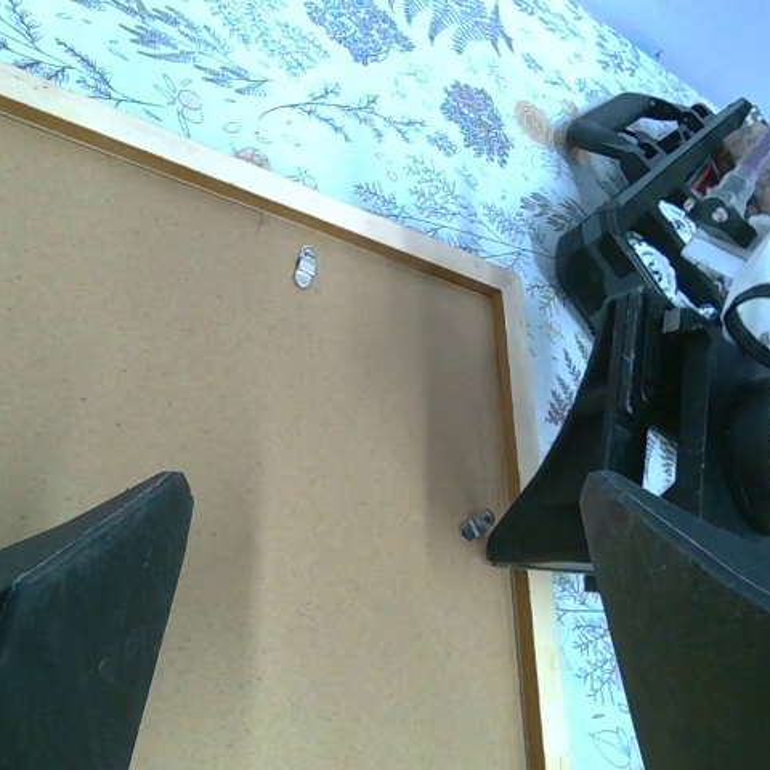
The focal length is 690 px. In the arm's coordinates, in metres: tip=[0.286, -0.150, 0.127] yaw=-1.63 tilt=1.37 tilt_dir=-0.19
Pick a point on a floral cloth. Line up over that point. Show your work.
Floral cloth: pixel (398, 100)
Where the gripper would land: (198, 570)
Gap right in the picture ≈ 0.078 m
Gap up in the picture ≈ 0.276 m
Picture right, in the arm's axes = (cos(yaw), sin(yaw)) = (cos(-1.63), sin(-1.63)) = (-0.059, -0.998)
Picture up, in the arm's axes = (-sin(yaw), cos(yaw)) = (0.998, -0.059)
Move = gap right * picture right + gap up * picture up = 0.078 * (-0.059, -0.998) + 0.276 * (0.998, -0.059) = (0.271, -0.094) m
Goal = tip + move = (0.286, -0.150) + (0.271, -0.094) = (0.557, -0.244) m
Distance to move = sqrt(0.271^2 + (-0.094)^2) = 0.287 m
Lined up before moving (within 0.02 m)? 0.287 >= 0.02, so no
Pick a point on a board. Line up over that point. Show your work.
Board: pixel (20, 329)
Where the gripper would land: (198, 570)
Gap right in the picture ≈ -0.072 m
Gap up in the picture ≈ 0.071 m
Picture right, in the arm's axes = (cos(yaw), sin(yaw)) = (cos(-1.63), sin(-1.63)) = (-0.059, -0.998)
Picture up, in the arm's axes = (-sin(yaw), cos(yaw)) = (0.998, -0.059)
Move = gap right * picture right + gap up * picture up = -0.072 * (-0.059, -0.998) + 0.071 * (0.998, -0.059) = (0.075, 0.068) m
Goal = tip + move = (0.286, -0.150) + (0.075, 0.068) = (0.361, -0.082) m
Distance to move = sqrt(0.075^2 + 0.068^2) = 0.101 m
Lined up before moving (within 0.02 m)? 0.101 >= 0.02, so no
